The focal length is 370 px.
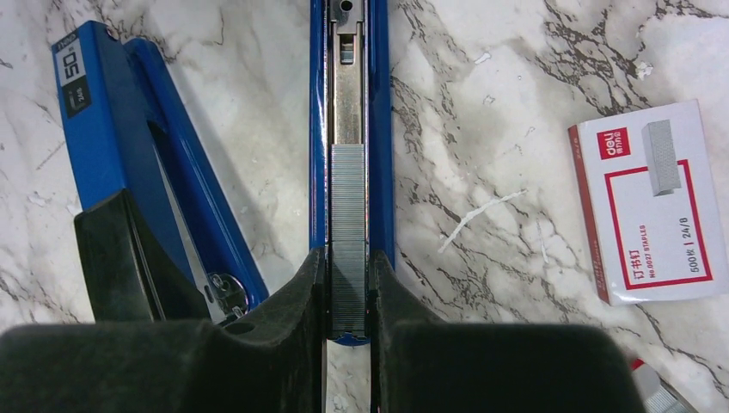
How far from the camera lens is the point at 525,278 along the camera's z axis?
0.495ft

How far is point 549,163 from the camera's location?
0.484ft

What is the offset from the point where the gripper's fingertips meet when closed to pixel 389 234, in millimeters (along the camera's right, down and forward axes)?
(14, -8, 5)

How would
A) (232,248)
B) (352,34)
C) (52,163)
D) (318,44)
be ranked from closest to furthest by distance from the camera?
(352,34), (318,44), (232,248), (52,163)

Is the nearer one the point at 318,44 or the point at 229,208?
the point at 318,44

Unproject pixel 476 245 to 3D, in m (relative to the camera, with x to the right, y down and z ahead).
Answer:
(0.046, 0.015, 0.154)

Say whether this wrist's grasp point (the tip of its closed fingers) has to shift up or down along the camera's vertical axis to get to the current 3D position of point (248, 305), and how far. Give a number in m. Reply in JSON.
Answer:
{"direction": "down", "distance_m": 0.025}

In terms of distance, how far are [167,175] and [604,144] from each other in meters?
0.181

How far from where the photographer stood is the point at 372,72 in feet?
0.489

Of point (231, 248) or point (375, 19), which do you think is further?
point (231, 248)

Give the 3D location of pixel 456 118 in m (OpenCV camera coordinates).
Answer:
(0.037, -0.037, 0.155)

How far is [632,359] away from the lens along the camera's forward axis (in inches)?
5.65

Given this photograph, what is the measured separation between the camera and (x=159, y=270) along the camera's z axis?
5.02 inches

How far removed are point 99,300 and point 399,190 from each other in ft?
0.384

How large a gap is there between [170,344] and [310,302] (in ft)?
0.193

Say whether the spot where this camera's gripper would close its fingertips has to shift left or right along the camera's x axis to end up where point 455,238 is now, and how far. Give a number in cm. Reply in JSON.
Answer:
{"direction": "right", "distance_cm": 4.2}

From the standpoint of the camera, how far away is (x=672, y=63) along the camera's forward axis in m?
0.138

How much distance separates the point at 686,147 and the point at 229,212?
0.605 feet

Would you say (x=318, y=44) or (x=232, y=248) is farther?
(x=232, y=248)

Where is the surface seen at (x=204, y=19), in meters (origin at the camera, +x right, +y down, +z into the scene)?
(-0.078, -0.091, 0.177)

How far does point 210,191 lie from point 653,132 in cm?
18.1

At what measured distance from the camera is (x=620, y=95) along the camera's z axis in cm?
14.2

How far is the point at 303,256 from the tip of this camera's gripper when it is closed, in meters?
0.032

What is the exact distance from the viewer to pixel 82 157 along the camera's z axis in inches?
5.50

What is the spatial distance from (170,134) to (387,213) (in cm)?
10.8

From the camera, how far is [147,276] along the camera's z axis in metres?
0.124

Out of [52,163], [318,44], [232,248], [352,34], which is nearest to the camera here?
[352,34]
